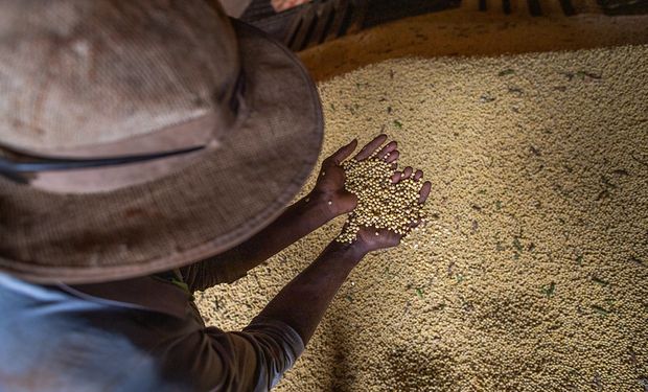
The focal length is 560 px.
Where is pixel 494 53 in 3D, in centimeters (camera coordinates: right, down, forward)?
(55, -46, 179)

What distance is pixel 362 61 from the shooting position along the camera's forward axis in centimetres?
204

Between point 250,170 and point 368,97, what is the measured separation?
3.48 ft

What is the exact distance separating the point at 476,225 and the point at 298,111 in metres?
0.79

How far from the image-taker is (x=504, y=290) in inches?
55.9

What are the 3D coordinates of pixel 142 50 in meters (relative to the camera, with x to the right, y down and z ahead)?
(-0.21, -0.17, 0.64)

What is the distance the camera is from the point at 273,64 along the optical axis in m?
0.93

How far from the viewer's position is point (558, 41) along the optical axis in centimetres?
177

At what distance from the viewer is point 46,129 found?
0.63 metres

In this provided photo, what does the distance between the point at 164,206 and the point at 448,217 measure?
3.16 ft

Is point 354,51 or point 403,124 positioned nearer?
point 403,124

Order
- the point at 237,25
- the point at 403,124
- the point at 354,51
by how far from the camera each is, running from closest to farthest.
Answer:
the point at 237,25
the point at 403,124
the point at 354,51

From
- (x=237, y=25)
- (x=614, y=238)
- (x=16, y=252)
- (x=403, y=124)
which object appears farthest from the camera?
(x=403, y=124)

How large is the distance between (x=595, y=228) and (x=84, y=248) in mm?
1219

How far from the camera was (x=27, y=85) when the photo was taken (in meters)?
0.61

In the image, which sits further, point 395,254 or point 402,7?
point 402,7

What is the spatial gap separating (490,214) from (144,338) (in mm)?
1015

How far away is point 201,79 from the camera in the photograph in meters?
0.67

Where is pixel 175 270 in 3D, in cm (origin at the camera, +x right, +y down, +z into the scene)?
(-29, 14, 107)

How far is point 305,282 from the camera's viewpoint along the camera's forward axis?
1.28 meters

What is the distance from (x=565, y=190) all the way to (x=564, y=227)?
0.10 metres

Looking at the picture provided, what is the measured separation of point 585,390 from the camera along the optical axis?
1.28m

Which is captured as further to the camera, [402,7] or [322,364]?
[402,7]
